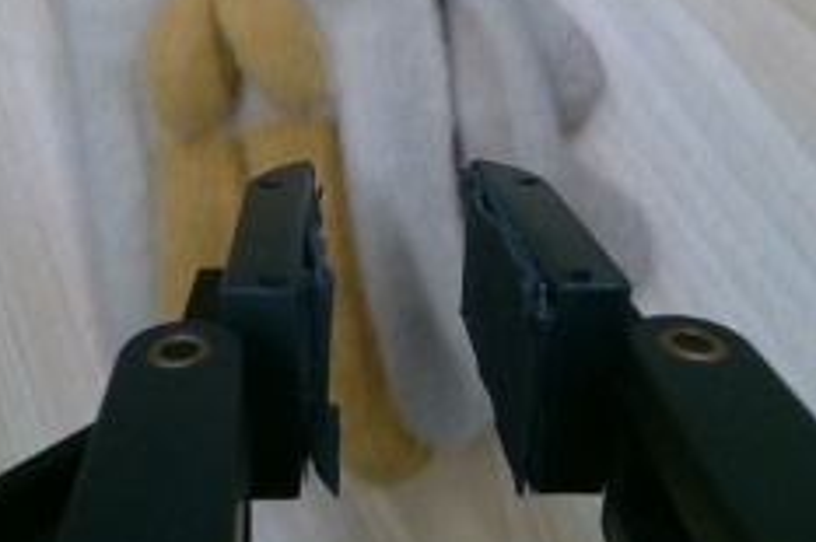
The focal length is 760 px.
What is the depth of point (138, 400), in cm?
6.3
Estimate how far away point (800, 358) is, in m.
0.144
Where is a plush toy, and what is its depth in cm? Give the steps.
Position in the image: (309, 19)
Edge pixels: (79, 135), (594, 52)
Apparent size = sqrt((594 - 79)^2 + (135 - 52)^2) = 522 px
Physical size ≈ 11.2 cm
Depth = focal length * physical size / apparent size = 760 * 11.2 / 522 = 16.3 cm
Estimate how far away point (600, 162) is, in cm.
15.9
